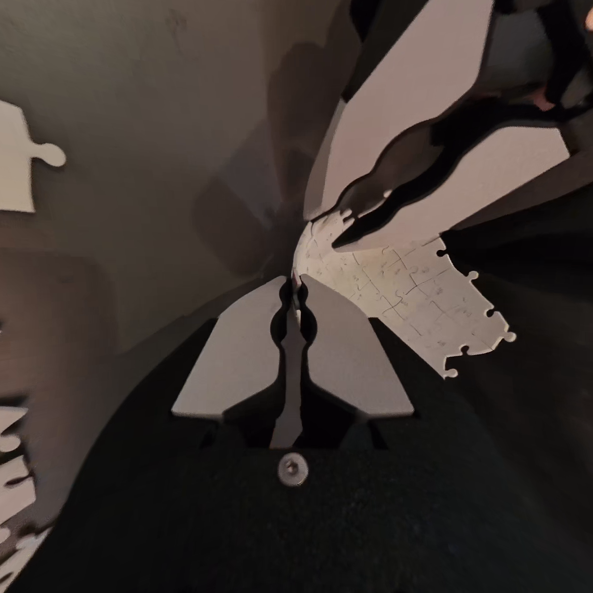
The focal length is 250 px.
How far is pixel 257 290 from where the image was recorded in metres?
0.11

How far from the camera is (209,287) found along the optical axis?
0.13 meters

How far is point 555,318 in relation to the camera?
269mm

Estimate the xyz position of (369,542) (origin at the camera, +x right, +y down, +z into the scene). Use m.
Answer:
(0.012, 0.040, 0.040)

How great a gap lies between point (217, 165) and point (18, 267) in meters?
0.08

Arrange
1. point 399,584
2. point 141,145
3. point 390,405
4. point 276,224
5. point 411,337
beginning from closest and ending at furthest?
point 399,584 < point 390,405 < point 141,145 < point 276,224 < point 411,337

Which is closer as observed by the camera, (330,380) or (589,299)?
(330,380)

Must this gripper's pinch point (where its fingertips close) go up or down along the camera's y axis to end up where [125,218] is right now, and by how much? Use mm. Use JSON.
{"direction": "up", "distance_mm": 19}

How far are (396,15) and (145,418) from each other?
129mm

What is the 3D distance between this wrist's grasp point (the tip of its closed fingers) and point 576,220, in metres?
0.33

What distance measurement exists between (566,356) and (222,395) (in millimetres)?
352

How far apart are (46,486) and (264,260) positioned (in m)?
0.14

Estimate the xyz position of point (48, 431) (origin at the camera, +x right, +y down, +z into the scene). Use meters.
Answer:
(-0.100, 0.055, 0.101)

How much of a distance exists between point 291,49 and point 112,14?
0.07m

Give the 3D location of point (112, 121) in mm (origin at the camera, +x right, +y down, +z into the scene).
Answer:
(-60, -57, 81)

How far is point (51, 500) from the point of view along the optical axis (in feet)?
0.36

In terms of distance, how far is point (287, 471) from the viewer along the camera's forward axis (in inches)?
2.02

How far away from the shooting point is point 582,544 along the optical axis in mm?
209

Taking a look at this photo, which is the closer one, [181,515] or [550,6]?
[181,515]

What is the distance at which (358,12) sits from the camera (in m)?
0.10

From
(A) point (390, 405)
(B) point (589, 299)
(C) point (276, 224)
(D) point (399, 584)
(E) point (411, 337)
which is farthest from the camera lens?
(B) point (589, 299)

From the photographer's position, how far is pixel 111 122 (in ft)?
0.26

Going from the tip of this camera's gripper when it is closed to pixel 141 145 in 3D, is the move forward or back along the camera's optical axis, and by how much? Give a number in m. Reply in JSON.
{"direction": "back", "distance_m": 0.055}

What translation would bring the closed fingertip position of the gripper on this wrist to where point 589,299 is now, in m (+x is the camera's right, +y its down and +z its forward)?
(0.304, 0.012, 0.114)

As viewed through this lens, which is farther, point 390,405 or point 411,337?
point 411,337

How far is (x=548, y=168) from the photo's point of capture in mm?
87

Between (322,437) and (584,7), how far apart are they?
0.29 meters
